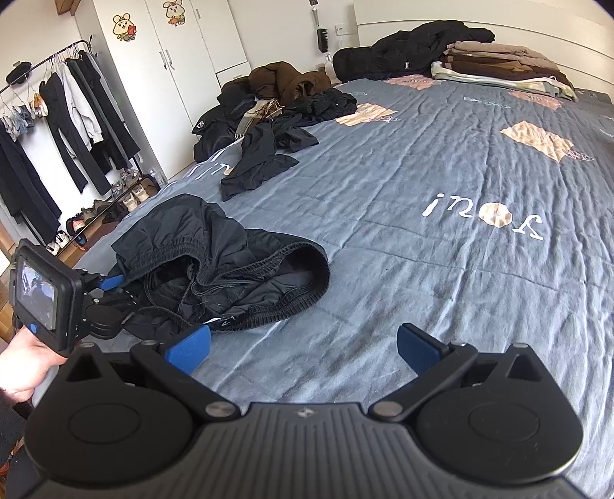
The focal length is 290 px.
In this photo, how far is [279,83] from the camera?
1.10 m

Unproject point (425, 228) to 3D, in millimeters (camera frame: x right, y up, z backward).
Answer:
(166, 41, -367)

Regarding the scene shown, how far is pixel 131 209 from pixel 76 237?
19.21 inches

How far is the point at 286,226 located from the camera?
0.44m

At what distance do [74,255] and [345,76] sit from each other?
2.15m

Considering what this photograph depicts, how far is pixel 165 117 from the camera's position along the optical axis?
1.67 m

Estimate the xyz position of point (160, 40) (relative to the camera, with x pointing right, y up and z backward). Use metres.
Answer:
(-1.019, 1.540, -1.375)

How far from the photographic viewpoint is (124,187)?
179.1cm

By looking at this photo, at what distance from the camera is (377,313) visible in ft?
0.96

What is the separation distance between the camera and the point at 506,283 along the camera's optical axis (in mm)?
271

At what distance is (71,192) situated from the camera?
1.60m

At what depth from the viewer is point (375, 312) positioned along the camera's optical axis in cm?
29.6

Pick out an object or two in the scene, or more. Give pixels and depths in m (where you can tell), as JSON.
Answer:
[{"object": "clothes rack", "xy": [57, 127]}, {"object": "white wardrobe", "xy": [180, 57], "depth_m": 1.560}, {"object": "grey bedspread", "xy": [441, 184], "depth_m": 0.430}]

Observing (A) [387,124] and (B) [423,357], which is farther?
(A) [387,124]

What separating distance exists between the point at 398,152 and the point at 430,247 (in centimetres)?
27.8

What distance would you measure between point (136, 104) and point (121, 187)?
0.64m

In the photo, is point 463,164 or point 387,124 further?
point 387,124

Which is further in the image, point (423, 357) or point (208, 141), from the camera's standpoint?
point (208, 141)
